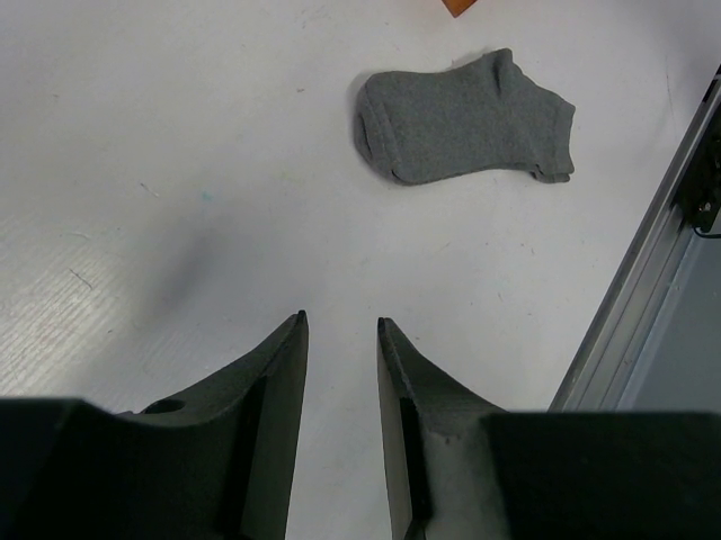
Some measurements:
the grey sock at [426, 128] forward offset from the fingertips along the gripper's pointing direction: 22.6 centimeters.
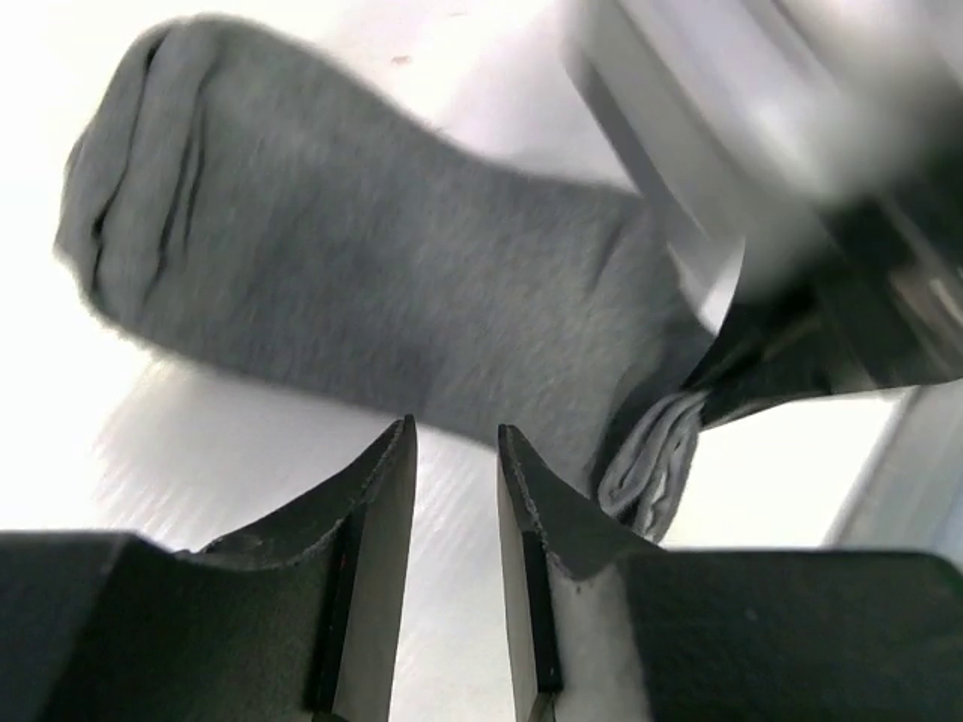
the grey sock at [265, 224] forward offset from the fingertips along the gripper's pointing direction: 5.5 centimeters.
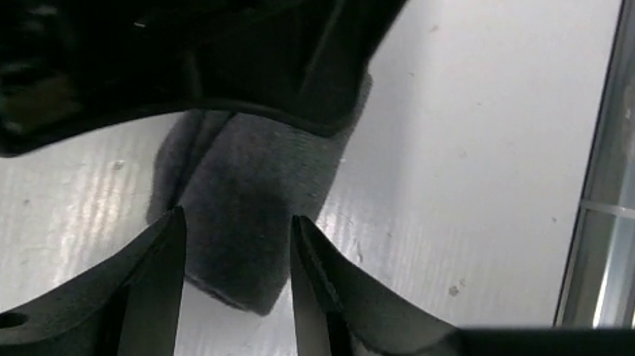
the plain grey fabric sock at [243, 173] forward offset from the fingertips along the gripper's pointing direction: 2.6 centimeters.
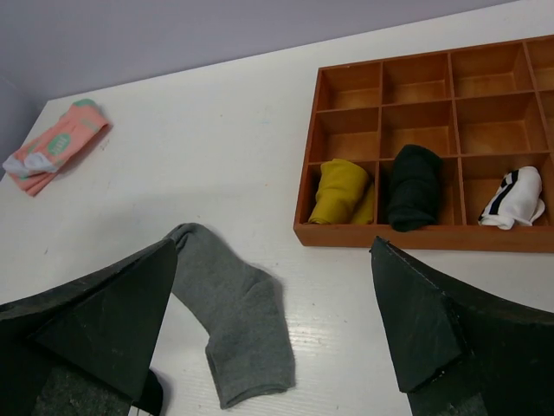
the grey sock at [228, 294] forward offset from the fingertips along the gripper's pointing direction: 9.6 centimeters.
